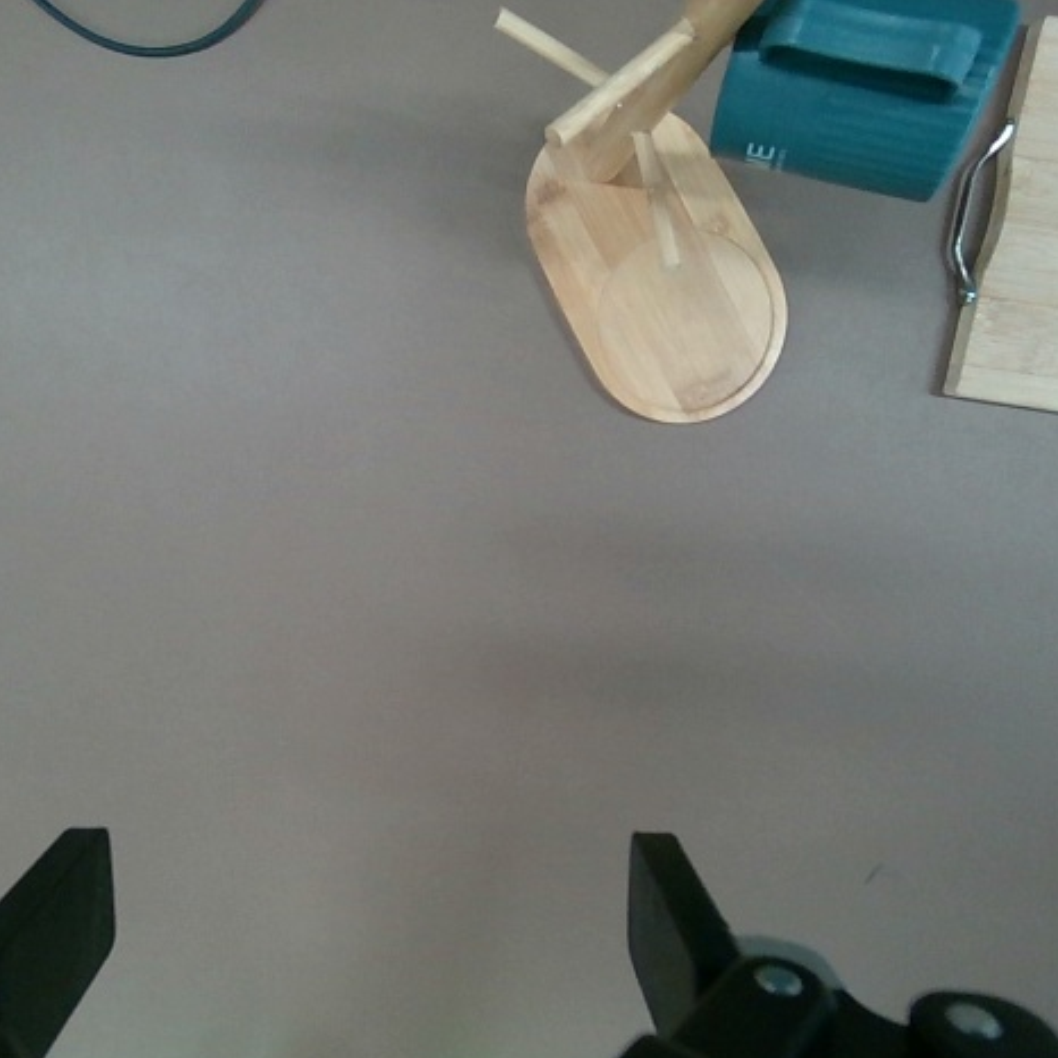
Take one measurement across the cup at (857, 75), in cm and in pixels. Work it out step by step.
True size ~ 9.8 cm
Edges: (734, 46), (984, 105)
Size in the image = sqrt((984 - 734)**2 + (105 - 46)**2) = 257 px
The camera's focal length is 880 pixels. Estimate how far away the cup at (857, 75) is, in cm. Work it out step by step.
Distance = focal length * true size / size in the image = 880 * 9.8 / 257 = 33.6 cm
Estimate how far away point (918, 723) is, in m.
0.65
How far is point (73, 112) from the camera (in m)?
0.58
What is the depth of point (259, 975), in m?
0.68
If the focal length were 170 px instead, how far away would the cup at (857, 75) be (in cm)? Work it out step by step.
Distance = focal length * true size / size in the image = 170 * 9.8 / 257 = 6.5 cm
